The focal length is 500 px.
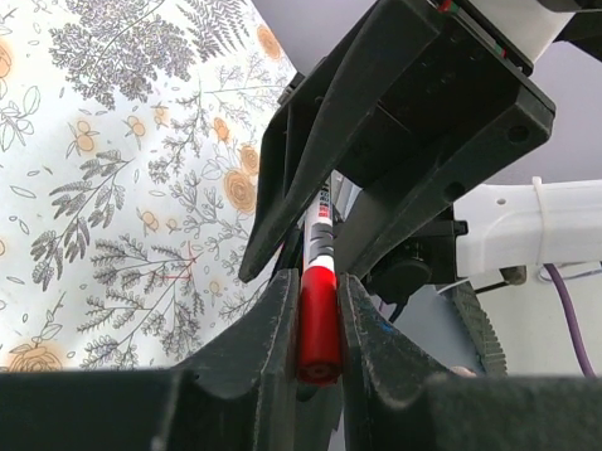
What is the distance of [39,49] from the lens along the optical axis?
30.1 centimetres

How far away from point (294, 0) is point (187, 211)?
34.7 centimetres

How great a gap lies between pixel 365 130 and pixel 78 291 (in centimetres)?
17.8

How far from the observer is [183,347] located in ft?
1.050

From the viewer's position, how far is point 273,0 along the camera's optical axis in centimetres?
58.7

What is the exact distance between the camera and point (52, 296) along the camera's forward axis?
10.25 inches

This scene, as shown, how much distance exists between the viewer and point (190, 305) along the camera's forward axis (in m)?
0.336

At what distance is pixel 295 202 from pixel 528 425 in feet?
0.536

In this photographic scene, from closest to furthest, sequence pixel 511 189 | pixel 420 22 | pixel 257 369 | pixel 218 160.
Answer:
pixel 257 369, pixel 420 22, pixel 511 189, pixel 218 160

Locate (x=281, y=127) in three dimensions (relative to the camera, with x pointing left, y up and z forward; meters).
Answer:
(0.009, 0.046, 0.233)

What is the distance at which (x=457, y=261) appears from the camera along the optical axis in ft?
1.241

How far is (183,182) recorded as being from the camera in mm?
368

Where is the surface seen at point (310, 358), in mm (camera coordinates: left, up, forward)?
(-2, -31, 117)

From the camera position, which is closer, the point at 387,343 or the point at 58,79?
the point at 387,343

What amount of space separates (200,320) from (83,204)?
107 mm

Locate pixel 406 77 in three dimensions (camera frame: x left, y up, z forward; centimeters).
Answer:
(-4.1, 5.7, 19.0)

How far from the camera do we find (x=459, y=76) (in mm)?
181

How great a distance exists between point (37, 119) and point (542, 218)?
1.122 feet

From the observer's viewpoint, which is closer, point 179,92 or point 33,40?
point 33,40

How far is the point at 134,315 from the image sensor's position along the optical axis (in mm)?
298

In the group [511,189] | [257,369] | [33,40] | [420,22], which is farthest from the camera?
[511,189]

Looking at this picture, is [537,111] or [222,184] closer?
[537,111]

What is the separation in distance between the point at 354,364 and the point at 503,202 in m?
0.328
